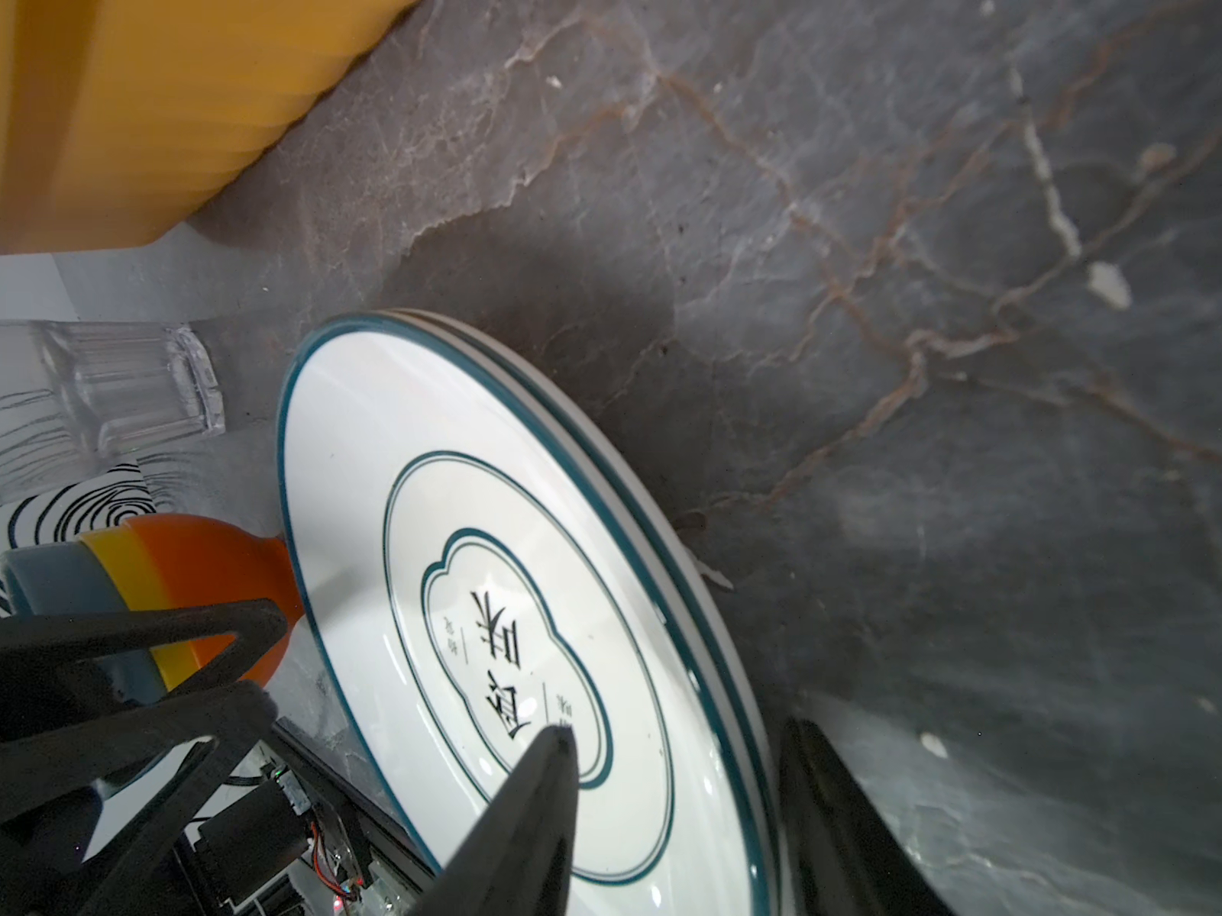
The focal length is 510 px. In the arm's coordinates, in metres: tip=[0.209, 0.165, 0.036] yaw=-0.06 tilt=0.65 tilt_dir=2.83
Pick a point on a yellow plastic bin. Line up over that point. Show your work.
Yellow plastic bin: pixel (123, 103)
Where the gripper would land: (744, 657)
Error right in the image ≈ -0.128 m
Error up in the image ≈ 0.112 m
Image right, in the arm's axes = (cos(yaw), sin(yaw)) = (cos(-0.06), sin(-0.06)) = (0.998, -0.060)
Image up, in the arm's axes = (-sin(yaw), cos(yaw)) = (0.060, 0.998)
Move = error right × image right + error up × image up = -0.128 × (0.998, -0.060) + 0.112 × (0.060, 0.998) = (-0.121, 0.119) m
Goal = tip + move = (0.209, 0.165) + (-0.121, 0.119) = (0.088, 0.284) m
Distance to move = √((-0.121)² + 0.119²) = 0.170 m
Already lined up (within 0.02 m)? 0.170 ≥ 0.02, so no
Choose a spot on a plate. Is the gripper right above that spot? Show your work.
Plate: pixel (495, 599)
Where the gripper would land: (744, 657)
Error right in the image ≈ -0.074 m
Error up in the image ≈ -0.005 m, after correcting for the viewing angle (in raw pixels, the point is above the landing spot)
Image right, in the arm's axes = (cos(yaw), sin(yaw)) = (cos(-0.06), sin(-0.06)) = (0.998, -0.060)
Image up, in the arm's axes = (-sin(yaw), cos(yaw)) = (0.060, 0.998)
Move = error right × image right + error up × image up = -0.074 × (0.998, -0.060) + (-0.005) × (0.060, 0.998) = (-0.074, -0.001) m
Goal = tip + move = (0.209, 0.165) + (-0.074, -0.001) = (0.135, 0.164) m
Distance to move = √((-0.074)² + (-0.001)²) = 0.074 m
Lined up (within 0.02 m)? 0.074 ≥ 0.02, so no
